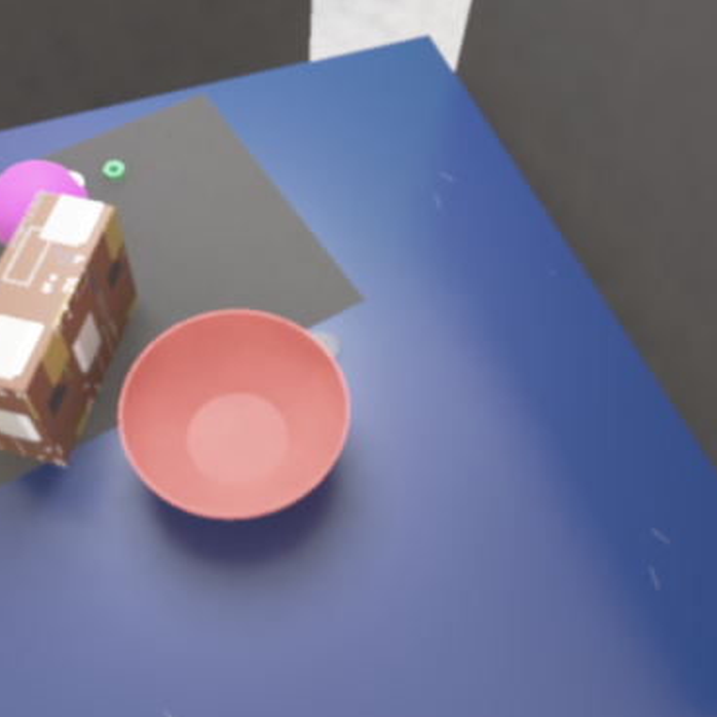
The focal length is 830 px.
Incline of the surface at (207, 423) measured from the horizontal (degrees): 0°
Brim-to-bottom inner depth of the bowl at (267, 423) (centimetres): 4.3 cm
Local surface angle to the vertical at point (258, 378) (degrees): 52°
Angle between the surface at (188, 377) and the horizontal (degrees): 43°
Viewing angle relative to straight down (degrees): 31°
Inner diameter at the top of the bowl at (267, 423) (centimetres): 12.9 cm
